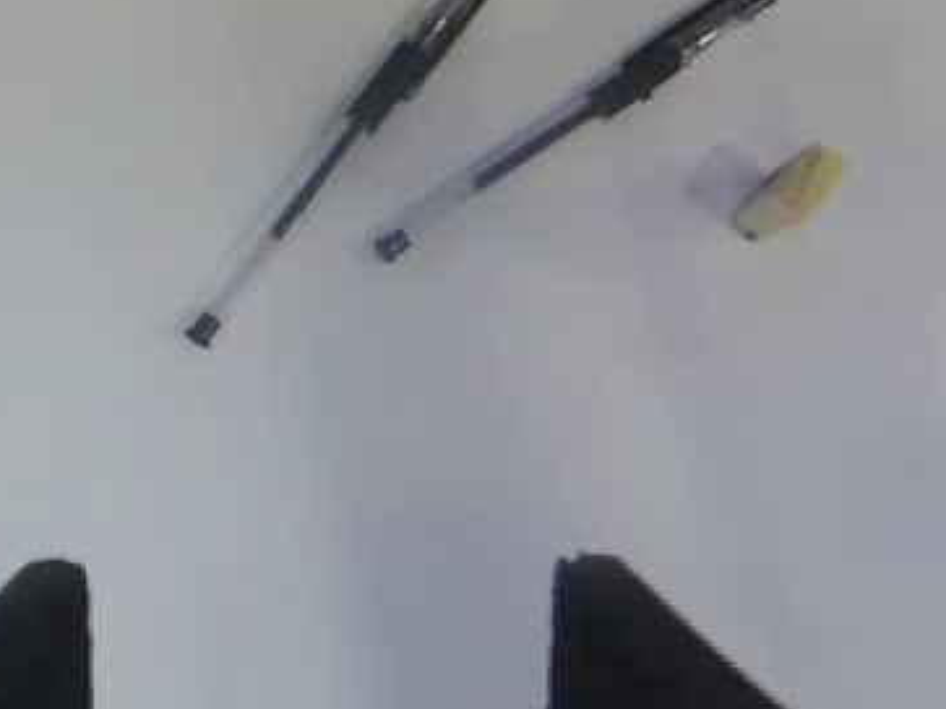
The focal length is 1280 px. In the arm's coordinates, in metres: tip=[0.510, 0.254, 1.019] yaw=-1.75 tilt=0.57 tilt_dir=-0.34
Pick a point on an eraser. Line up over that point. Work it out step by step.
Eraser: pixel (790, 188)
Where the gripper would land: (224, 591)
Offset right in the picture ≈ 0.159 m
Offset up in the picture ≈ 0.115 m
Picture right, in the arm's axes = (cos(yaw), sin(yaw)) = (cos(-1.75), sin(-1.75)) = (-0.178, -0.984)
Picture up, in the arm's axes = (-sin(yaw), cos(yaw)) = (0.984, -0.178)
Move = offset right × picture right + offset up × picture up = 0.159 × (-0.178, -0.984) + 0.115 × (0.984, -0.178) = (0.085, -0.177) m
Target = tip + move = (0.510, 0.254) + (0.085, -0.177) = (0.595, 0.077) m
Length of the move = √(0.085² + (-0.177)²) = 0.196 m
Lined up already (within 0.02 m)? 0.196 ≥ 0.02, so no
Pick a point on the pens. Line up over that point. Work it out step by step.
Pens: pixel (337, 144)
Where the gripper would land: (224, 591)
Offset right in the picture ≈ 0.031 m
Offset up in the picture ≈ 0.133 m
Picture right, in the arm's axes = (cos(yaw), sin(yaw)) = (cos(-1.75), sin(-1.75)) = (-0.178, -0.984)
Picture up, in the arm's axes = (-sin(yaw), cos(yaw)) = (0.984, -0.178)
Move = offset right × picture right + offset up × picture up = 0.031 × (-0.178, -0.984) + 0.133 × (0.984, -0.178) = (0.125, -0.054) m
Target = tip + move = (0.510, 0.254) + (0.125, -0.054) = (0.635, 0.200) m
Length of the move = √(0.125² + (-0.054)²) = 0.136 m
Lined up already (within 0.02 m)? 0.136 ≥ 0.02, so no
